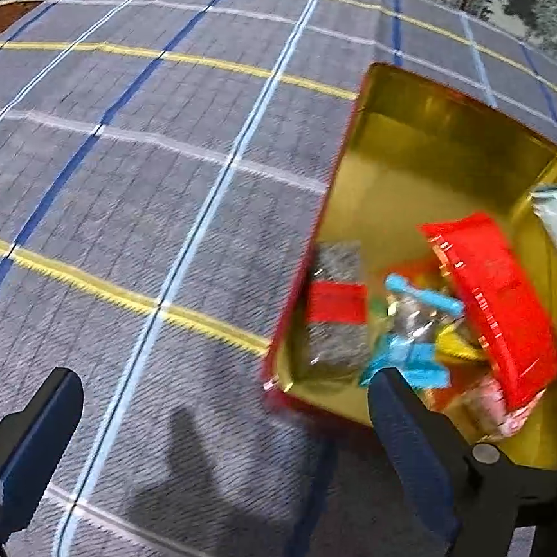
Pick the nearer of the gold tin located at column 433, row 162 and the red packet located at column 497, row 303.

red packet

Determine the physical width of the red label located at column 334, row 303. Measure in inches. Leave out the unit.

0.7

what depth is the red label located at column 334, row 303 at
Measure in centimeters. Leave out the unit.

16.4

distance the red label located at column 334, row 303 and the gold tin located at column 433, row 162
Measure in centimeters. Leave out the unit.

16.8

